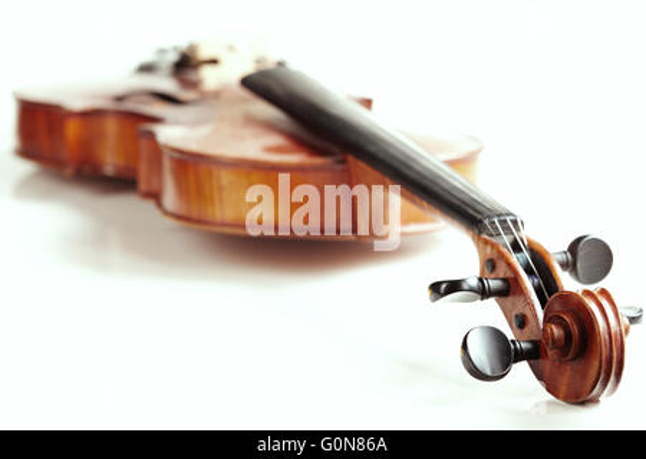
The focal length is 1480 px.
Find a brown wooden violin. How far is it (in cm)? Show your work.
Location: (323, 151)
Endpoints: (17, 95), (629, 327)
Size in the image = √((629 − 17)² + (327 − 95)²) = 654 px
Actual size ≈ 42.9 cm
Depth = focal length × actual size / size in the image = 1480 × 42.9 / 654 = 97.1 cm
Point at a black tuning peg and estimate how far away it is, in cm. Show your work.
Location: (468, 289)
Endpoints: (428, 291), (508, 286)
Size in the image = √((508 − 428)² + (291 − 286)²) = 80 px
Actual size ≈ 4.2 cm
Depth = focal length × actual size / size in the image = 1480 × 4.2 / 80 = 77.7 cm
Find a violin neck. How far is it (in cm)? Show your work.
Location: (378, 147)
Endpoints: (257, 72), (498, 224)
Size in the image = √((498 − 257)² + (224 − 72)²) = 285 px
Actual size ≈ 17.8 cm
Depth = focal length × actual size / size in the image = 1480 × 17.8 / 285 = 92.4 cm
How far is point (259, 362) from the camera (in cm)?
84.7
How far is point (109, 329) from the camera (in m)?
0.893
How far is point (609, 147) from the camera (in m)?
1.261
